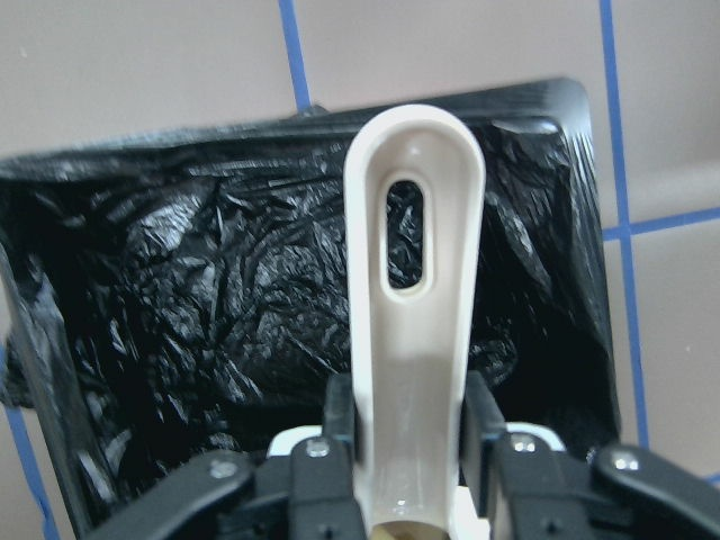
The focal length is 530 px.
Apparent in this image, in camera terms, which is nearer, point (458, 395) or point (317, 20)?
point (458, 395)

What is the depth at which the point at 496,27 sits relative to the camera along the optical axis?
1.243ft

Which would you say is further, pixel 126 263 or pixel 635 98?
pixel 635 98

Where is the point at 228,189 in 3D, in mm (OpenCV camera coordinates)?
(-87, -49, 328)

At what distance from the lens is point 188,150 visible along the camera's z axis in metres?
0.26

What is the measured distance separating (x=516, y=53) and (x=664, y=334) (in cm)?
26.0

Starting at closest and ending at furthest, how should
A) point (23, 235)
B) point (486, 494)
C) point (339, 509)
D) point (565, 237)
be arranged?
point (339, 509) < point (486, 494) < point (23, 235) < point (565, 237)

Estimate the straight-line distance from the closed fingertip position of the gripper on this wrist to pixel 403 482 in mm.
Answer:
30

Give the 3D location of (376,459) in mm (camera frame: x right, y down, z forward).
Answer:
(2, 60, 165)

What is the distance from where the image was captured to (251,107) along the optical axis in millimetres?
359

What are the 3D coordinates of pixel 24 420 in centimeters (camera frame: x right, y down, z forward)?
(-23.9, 10.5, 36.3)

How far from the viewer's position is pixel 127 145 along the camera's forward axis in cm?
24.9

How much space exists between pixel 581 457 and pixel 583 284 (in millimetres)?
123

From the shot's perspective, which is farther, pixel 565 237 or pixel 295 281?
pixel 295 281

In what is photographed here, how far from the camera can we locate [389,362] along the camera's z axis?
6.14 inches

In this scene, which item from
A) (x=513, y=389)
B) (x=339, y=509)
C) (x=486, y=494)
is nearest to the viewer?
(x=339, y=509)

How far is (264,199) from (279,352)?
0.10 m

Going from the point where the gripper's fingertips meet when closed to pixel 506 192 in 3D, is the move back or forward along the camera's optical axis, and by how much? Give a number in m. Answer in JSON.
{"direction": "forward", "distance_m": 0.155}

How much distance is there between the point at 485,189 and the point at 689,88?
223 mm

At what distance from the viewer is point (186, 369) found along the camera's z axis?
0.35 metres

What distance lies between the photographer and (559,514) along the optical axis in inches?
3.09

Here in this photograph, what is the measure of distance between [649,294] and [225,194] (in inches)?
13.50

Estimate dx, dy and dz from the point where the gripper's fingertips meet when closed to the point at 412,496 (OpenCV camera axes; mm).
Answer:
(2, 34, 9)

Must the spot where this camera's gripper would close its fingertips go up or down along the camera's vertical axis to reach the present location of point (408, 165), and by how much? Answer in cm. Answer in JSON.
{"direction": "up", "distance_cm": 6.5}

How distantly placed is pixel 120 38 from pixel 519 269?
11.66 inches

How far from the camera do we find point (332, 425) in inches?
4.82

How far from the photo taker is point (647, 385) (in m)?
0.44
